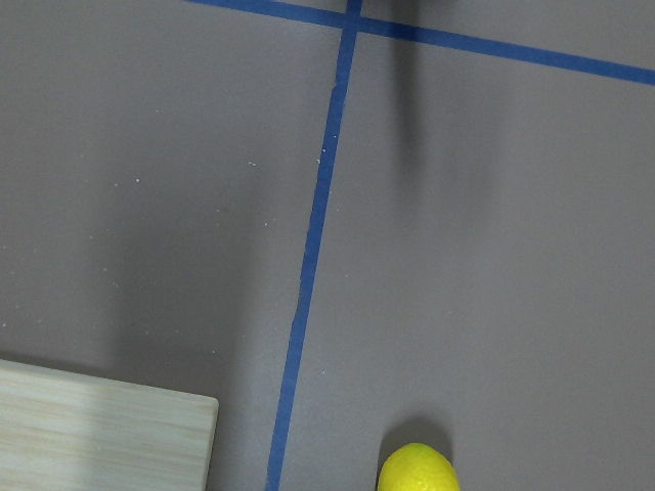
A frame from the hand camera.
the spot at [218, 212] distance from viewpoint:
322 mm
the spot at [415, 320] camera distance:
326 mm
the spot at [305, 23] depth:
318 mm
